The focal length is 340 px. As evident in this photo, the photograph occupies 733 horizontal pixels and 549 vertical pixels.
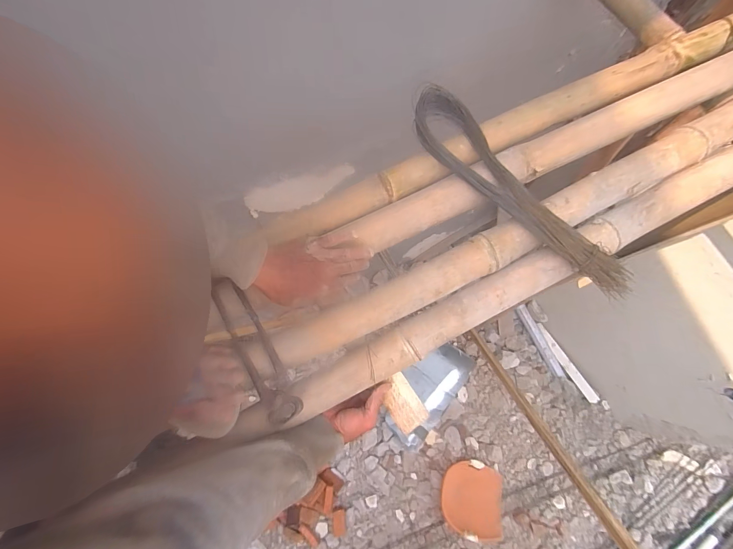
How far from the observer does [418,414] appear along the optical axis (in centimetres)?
54.0

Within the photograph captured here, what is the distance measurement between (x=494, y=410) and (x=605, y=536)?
75.8cm

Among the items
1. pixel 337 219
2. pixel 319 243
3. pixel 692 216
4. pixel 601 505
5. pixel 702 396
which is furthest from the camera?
pixel 702 396

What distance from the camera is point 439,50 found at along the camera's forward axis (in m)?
0.80

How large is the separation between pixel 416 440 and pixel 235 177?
186.2 centimetres

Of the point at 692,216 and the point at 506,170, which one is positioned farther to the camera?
the point at 692,216

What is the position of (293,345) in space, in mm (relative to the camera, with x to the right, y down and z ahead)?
(-107, 104, 499)

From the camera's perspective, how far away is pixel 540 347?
2.25 metres

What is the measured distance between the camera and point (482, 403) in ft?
7.11

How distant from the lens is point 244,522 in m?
0.35

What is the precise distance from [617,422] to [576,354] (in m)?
0.41

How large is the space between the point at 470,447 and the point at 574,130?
200.0 cm

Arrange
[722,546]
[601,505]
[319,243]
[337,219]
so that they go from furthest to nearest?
[722,546] > [601,505] > [337,219] > [319,243]

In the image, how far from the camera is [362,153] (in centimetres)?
104.3

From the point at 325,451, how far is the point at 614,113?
0.68 metres

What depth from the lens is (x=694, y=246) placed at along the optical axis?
1.27 metres

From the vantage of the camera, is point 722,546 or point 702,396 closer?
point 702,396

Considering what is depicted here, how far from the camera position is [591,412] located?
2008 mm

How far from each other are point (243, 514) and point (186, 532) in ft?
0.18

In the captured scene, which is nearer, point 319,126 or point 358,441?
point 319,126

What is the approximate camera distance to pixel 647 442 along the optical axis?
185.9cm

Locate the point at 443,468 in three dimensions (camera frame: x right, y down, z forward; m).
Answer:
(0.470, 1.185, 2.072)

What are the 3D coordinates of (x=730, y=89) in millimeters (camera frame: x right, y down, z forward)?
(608, -310, 568)
